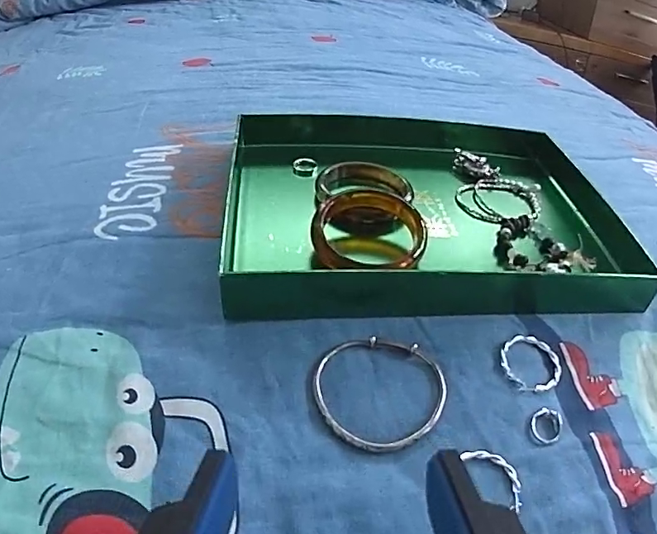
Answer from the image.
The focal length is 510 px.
Query: Where in the image do you see the green tray, and how far from the camera (in centimetres)? Write "can't see it" for anything that's not in the picture.
Result: (440,292), 29.2 cm
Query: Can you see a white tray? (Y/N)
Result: N
Query: Identify the one closer to the camera: the spot at pixel (0,11) or the spot at pixel (207,72).
Result: The spot at pixel (207,72), it seems.
